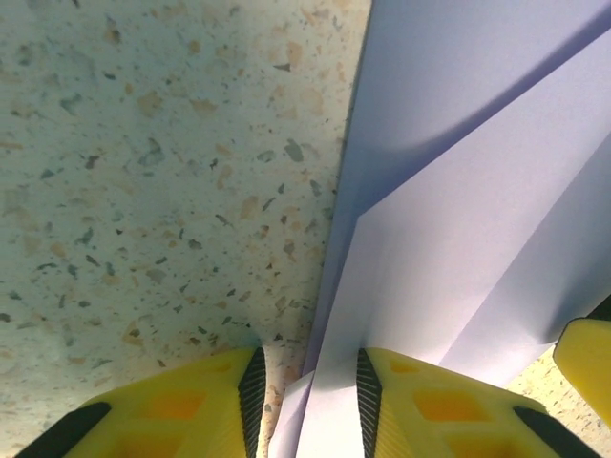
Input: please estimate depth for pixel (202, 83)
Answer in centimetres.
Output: Looks like 6.6 cm.
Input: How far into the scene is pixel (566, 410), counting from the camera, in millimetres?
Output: 160 mm, roughly.
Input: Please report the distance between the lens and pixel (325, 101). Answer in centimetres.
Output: 7.5 cm, roughly.
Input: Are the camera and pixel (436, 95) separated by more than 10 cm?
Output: No.
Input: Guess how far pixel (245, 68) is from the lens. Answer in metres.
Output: About 0.067 m from the camera.
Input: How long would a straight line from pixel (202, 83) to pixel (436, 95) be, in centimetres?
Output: The distance is about 4.9 cm.
